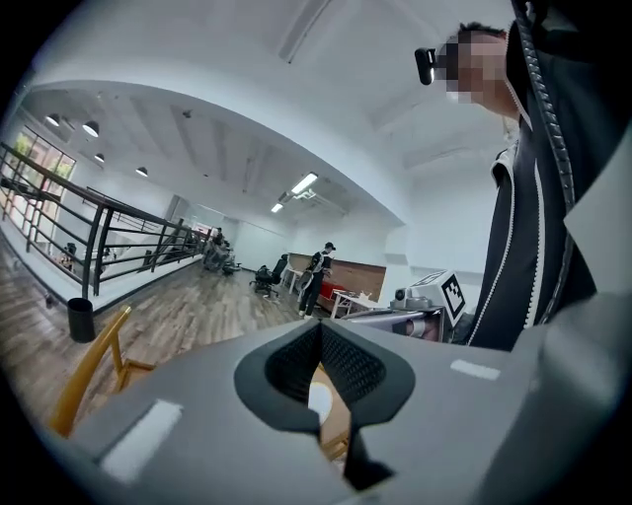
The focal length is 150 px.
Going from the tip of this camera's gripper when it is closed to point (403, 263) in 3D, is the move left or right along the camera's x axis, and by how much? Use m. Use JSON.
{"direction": "right", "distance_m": 1.364}

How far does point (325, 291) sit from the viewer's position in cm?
289.1

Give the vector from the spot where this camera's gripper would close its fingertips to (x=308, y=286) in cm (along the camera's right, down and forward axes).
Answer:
(-19.5, 76.8, 293.9)

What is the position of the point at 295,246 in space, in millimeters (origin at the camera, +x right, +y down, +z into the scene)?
(-817, -53, 5528)

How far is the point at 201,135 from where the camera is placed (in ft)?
9.312

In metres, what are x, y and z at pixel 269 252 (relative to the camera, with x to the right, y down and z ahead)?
(-1.778, 0.203, 5.302)

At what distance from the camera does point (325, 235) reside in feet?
14.984

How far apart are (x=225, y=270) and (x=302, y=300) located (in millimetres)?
2842

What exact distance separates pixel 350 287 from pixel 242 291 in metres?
2.479

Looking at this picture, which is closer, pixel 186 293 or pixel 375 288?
pixel 186 293

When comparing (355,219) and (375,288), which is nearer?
(375,288)

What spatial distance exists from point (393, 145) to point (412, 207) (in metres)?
1.102

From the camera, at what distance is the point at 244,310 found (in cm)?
224.9

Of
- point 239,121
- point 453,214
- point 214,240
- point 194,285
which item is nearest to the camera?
point 239,121

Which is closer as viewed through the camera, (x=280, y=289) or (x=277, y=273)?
(x=277, y=273)

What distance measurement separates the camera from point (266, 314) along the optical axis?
2412 millimetres

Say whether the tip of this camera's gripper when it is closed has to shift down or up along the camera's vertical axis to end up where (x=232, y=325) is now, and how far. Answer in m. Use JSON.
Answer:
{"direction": "down", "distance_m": 0.956}

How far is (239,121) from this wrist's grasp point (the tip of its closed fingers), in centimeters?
170.6

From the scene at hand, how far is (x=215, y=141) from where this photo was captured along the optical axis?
120.12 inches

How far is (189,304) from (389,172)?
3508mm

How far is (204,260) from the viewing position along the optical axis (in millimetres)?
3782

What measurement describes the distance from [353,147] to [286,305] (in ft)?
10.860

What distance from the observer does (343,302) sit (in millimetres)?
2711

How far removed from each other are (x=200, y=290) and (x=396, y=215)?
3526 mm

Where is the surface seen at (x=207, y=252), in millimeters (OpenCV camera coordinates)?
(-3353, 170, 3948)

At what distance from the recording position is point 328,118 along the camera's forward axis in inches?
57.01

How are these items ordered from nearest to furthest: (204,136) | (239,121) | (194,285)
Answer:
(239,121) < (194,285) < (204,136)
